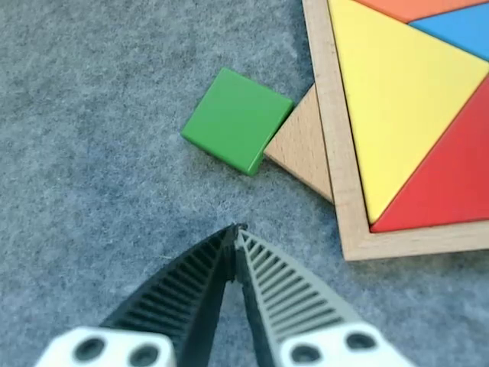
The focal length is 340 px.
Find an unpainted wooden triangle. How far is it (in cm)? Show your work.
Pixel: (302, 146)
Opposite edges: (263, 152), (324, 143)
Size in pixels = √((324 - 263)² + (152 - 143)²) = 62 px
Physical size ≈ 2.4 cm
Depth = focal length · physical size / size in pixels = 340 · 2.4 / 62 = 13.2 cm
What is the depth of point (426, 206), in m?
0.120
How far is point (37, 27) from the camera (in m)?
0.202
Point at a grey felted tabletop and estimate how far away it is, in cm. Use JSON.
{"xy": [92, 115], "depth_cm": 17.9}
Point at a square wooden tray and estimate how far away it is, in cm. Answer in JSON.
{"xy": [348, 222], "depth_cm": 12.8}
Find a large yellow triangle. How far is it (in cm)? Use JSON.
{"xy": [397, 92], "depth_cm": 12.9}
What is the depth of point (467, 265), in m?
0.124
